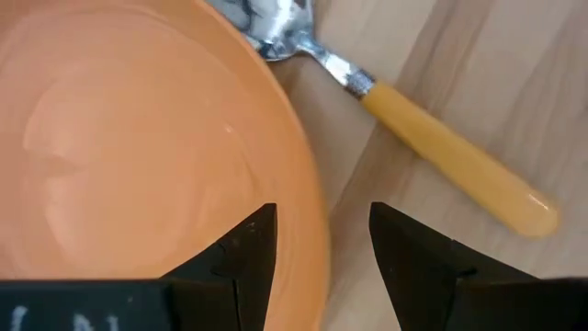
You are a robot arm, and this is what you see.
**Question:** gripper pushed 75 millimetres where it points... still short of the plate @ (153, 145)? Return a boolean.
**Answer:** False

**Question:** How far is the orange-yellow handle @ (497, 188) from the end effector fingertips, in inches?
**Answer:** The gap is 3.2 inches.

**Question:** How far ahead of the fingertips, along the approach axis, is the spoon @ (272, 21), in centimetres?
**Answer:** 5.7 centimetres along the approach axis.

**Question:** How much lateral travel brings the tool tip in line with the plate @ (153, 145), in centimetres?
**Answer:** That's 8.6 centimetres to the left.

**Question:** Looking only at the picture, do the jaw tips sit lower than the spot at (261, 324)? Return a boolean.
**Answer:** False.

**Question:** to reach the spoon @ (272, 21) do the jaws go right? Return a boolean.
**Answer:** False

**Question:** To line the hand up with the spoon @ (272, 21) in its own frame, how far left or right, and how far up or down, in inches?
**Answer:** It's 0.9 inches to the left and 2.9 inches up.

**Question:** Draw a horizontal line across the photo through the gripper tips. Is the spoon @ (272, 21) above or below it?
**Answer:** In the photo, the spoon @ (272, 21) is above the gripper tips.

